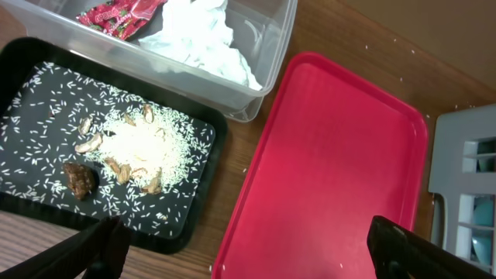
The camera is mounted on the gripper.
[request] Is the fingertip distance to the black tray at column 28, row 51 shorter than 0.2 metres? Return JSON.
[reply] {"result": false}
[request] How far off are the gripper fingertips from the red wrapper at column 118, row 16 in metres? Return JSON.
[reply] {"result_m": 0.376}
